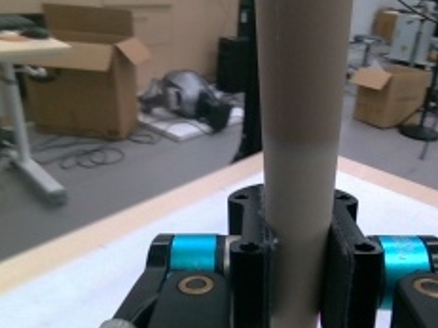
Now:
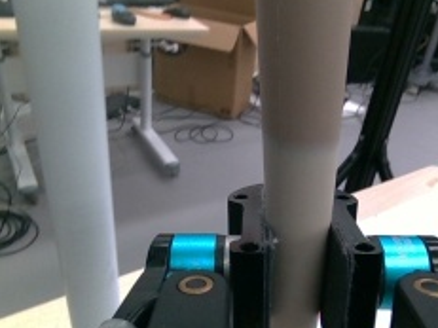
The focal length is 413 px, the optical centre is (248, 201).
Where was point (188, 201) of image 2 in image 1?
[80, 228]
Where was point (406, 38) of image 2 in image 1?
hidden
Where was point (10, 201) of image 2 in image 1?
out of view
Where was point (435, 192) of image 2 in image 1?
hidden
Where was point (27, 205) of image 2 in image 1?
out of view
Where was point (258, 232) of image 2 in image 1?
on the gripper
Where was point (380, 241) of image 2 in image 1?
on the gripper
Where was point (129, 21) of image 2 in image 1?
out of view
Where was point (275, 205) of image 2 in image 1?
on the gripper
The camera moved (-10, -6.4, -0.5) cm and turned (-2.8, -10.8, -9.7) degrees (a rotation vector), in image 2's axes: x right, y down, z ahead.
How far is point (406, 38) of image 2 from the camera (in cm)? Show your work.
Same point in image 1: hidden, so can't triangulate
Depth ≈ 134.6 cm
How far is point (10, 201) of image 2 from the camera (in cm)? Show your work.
Same point in image 1: out of view, so can't triangulate
Depth ≈ 155.1 cm
